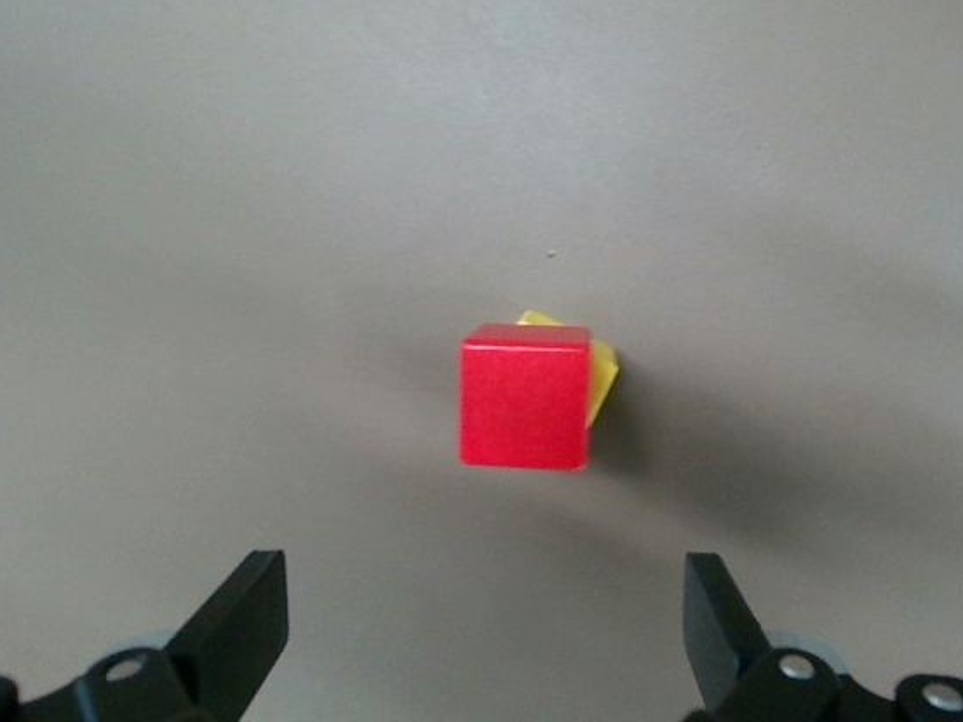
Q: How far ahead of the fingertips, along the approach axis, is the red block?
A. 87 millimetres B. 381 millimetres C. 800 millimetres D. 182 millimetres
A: A
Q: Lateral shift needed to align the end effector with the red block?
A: 8 millimetres to the right.
